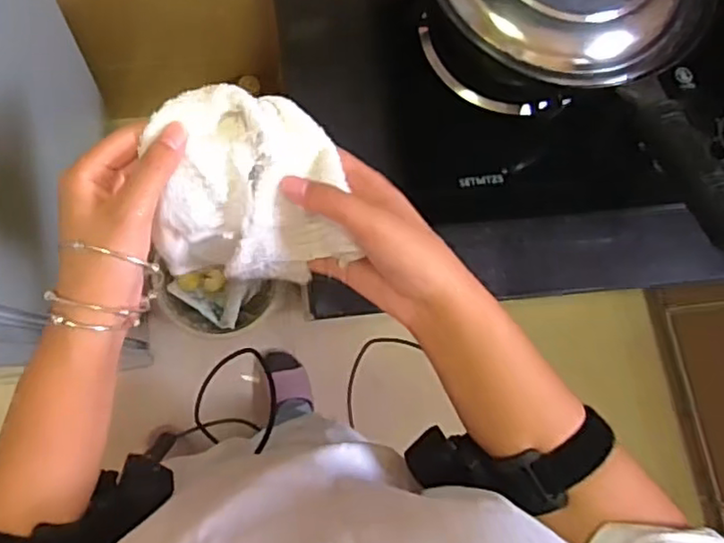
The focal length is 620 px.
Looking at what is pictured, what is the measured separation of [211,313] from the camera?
115.5 centimetres

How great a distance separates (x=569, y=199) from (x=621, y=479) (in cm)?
51.5

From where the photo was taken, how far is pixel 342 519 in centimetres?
31.3

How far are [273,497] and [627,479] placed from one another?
20.6 cm

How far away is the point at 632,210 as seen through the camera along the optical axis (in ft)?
2.696

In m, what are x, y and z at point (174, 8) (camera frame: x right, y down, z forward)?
(-0.399, -0.561, 1.215)

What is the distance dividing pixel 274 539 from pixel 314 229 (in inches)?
7.53

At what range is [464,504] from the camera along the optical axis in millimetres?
324

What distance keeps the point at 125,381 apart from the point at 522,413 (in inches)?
42.17

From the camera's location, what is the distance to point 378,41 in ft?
2.509

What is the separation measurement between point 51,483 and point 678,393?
1.465 m

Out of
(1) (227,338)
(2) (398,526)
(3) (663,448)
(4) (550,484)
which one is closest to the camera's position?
(2) (398,526)

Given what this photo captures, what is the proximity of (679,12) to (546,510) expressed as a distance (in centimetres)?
52.3

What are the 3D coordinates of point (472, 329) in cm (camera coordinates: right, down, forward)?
(6.0, 3.1, 39.3)

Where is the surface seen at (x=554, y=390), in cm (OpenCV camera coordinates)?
(10.6, 6.5, 40.1)

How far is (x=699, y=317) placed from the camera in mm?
1371

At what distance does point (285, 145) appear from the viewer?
39.8 centimetres

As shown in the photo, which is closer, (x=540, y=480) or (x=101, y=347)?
(x=101, y=347)

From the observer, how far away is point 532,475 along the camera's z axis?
0.399 meters

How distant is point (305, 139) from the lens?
401mm

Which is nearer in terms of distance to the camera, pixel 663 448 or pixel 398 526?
pixel 398 526

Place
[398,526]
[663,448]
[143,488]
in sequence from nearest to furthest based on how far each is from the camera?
[398,526] < [143,488] < [663,448]

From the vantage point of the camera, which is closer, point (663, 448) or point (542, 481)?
point (542, 481)
